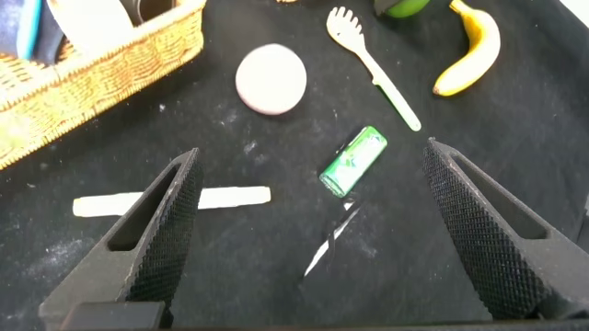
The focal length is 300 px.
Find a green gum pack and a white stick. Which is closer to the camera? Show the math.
Green gum pack: pixel (346, 169), depth ≈ 29.2 cm
White stick: pixel (97, 206), depth ≈ 22.8 cm
Depths: 22.8 < 29.2
Closer: white stick
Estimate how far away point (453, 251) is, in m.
0.32
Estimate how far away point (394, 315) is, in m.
0.27
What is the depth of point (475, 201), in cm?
8.8
